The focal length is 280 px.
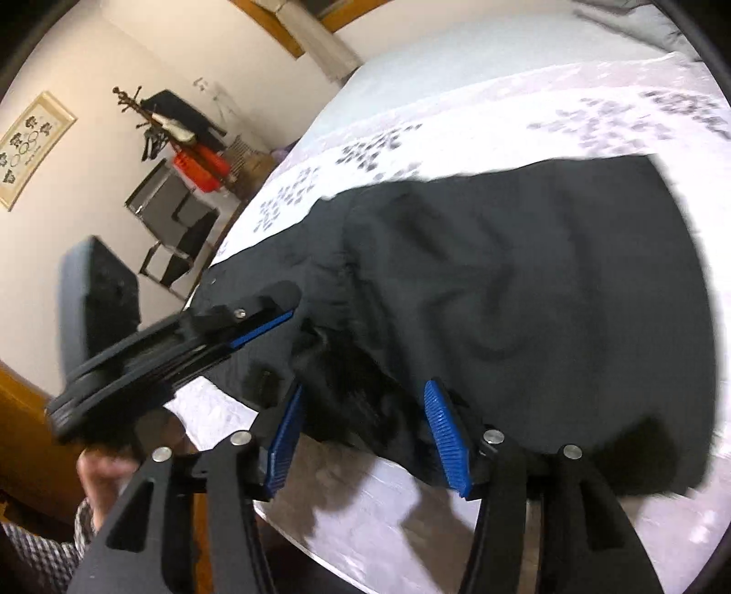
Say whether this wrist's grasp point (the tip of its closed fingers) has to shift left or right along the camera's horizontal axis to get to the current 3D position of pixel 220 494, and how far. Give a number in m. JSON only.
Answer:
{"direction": "left", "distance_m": 0.036}

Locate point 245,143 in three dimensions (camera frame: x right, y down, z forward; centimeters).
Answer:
(-106.5, -149.1, 200.3)

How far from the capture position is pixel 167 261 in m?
1.64

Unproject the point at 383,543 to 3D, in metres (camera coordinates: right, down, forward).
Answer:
(0.014, 0.171, 0.154)

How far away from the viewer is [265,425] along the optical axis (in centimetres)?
8.3

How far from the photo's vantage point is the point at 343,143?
0.58m

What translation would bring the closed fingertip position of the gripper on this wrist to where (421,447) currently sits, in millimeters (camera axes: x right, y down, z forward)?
(34, 48, 30)

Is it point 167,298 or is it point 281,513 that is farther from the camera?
point 167,298

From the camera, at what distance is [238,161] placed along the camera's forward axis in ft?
6.43

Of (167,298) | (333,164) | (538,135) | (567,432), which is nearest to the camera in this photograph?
(567,432)

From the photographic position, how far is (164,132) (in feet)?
4.28

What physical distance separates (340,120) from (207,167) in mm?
1576

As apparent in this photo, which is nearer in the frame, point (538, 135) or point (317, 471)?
point (317, 471)

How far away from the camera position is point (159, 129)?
1.27 m

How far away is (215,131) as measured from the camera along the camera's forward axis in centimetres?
147.8

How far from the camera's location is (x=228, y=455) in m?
0.06

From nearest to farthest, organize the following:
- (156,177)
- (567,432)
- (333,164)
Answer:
(567,432) → (333,164) → (156,177)

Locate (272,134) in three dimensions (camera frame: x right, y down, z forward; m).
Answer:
(-0.911, -1.737, 2.241)

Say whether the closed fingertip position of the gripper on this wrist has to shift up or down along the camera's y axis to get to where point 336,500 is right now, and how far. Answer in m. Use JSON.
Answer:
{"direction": "down", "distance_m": 0.118}

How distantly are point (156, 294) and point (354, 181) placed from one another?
2.11 m

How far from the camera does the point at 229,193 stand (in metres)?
1.96

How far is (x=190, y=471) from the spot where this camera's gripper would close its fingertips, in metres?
0.09

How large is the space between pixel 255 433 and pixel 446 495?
144 mm

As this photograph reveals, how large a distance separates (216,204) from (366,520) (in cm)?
238.7

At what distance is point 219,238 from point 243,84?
146.1 cm

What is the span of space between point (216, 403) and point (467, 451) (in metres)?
0.38

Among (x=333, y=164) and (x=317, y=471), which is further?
(x=333, y=164)
